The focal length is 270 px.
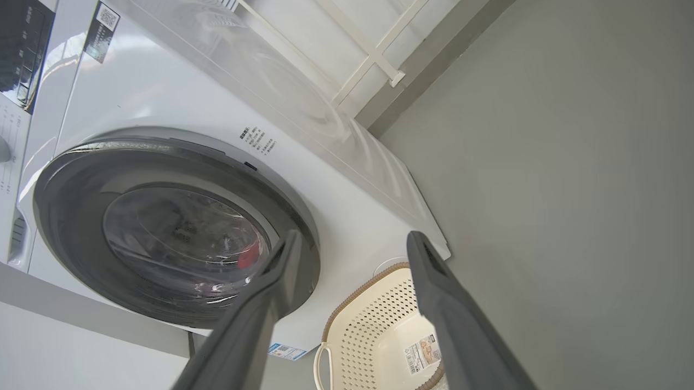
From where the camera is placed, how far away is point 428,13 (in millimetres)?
1307

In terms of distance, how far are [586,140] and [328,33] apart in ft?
3.68

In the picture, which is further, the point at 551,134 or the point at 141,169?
the point at 551,134

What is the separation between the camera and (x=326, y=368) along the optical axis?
1.821 feet

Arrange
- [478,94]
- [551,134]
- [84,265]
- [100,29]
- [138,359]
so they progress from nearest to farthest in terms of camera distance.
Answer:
[100,29], [84,265], [551,134], [478,94], [138,359]

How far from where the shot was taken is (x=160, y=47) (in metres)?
0.34

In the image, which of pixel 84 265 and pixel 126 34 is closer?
pixel 126 34

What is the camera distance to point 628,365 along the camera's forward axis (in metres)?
0.31

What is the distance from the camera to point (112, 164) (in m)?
0.37

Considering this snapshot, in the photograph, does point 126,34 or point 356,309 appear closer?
point 126,34

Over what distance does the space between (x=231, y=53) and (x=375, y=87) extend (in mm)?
1058

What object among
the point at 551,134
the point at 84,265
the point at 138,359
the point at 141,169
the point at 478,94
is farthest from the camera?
the point at 138,359

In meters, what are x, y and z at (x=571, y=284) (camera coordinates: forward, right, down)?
(0.418, 0.366, 0.145)

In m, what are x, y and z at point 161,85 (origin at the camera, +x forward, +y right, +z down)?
(0.359, -0.245, -0.145)

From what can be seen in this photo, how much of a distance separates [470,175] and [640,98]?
0.35 meters

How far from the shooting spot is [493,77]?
89.7 cm

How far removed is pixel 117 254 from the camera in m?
0.51

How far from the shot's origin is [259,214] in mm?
436

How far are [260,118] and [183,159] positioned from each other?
0.388 feet

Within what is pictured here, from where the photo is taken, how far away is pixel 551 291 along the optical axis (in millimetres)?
435

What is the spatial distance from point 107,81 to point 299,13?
3.610 feet

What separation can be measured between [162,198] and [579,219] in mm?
784

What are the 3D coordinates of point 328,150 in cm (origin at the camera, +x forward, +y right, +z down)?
(49.0, -3.5, -7.9)
